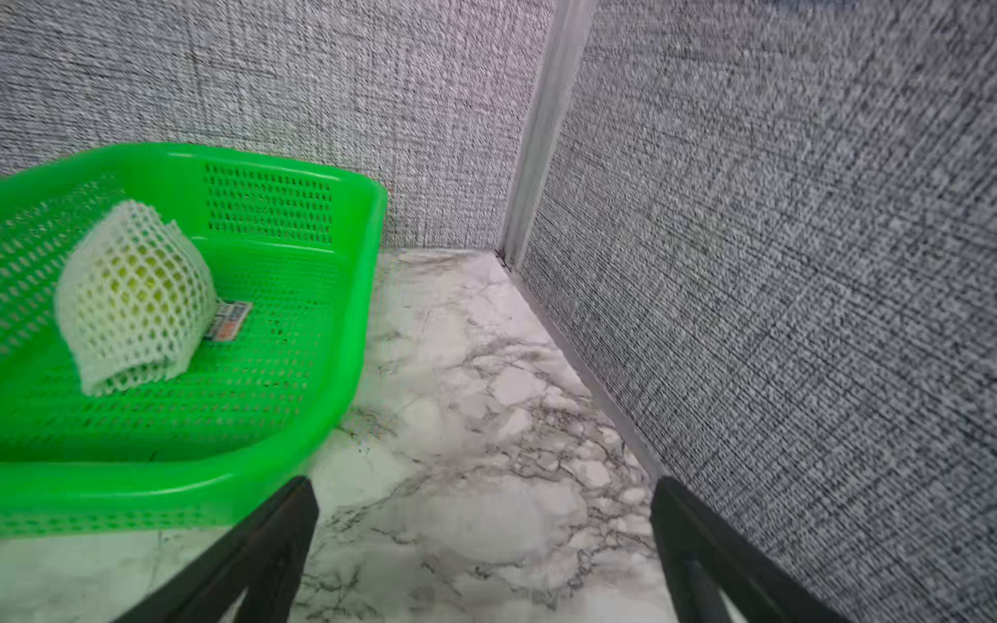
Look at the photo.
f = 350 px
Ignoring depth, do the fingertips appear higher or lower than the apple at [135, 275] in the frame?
lower

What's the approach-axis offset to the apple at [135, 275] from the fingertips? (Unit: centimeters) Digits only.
15.9

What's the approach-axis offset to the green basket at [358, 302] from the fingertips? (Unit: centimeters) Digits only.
14.2

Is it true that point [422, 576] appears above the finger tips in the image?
no

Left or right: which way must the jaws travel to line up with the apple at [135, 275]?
left

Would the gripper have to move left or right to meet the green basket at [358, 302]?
left

